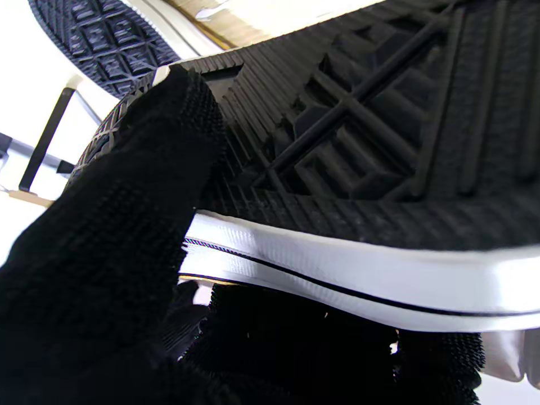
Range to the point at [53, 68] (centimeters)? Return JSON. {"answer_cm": 38.1}
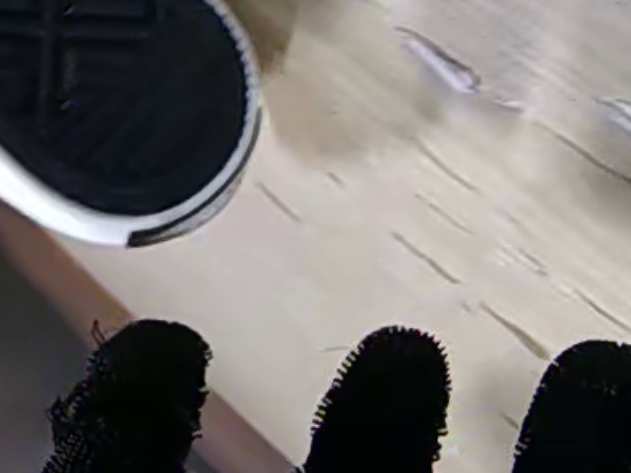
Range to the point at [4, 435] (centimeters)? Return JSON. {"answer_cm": 50.0}
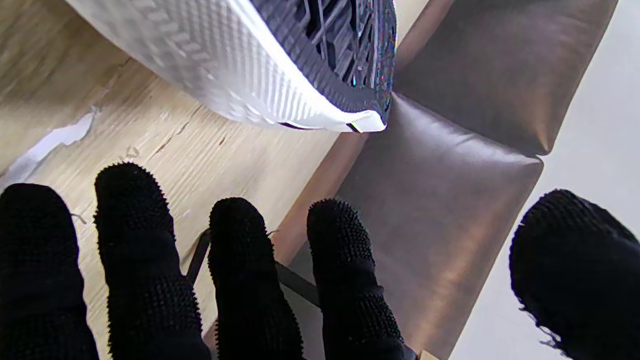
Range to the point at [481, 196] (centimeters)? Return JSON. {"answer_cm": 51.4}
